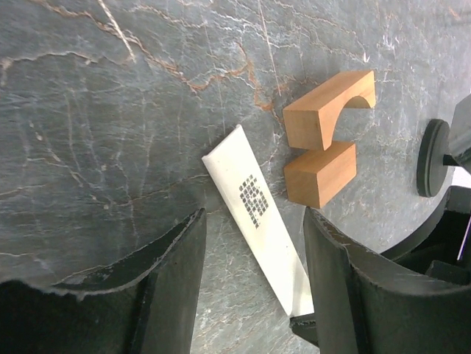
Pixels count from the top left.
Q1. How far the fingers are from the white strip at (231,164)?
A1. 30 mm

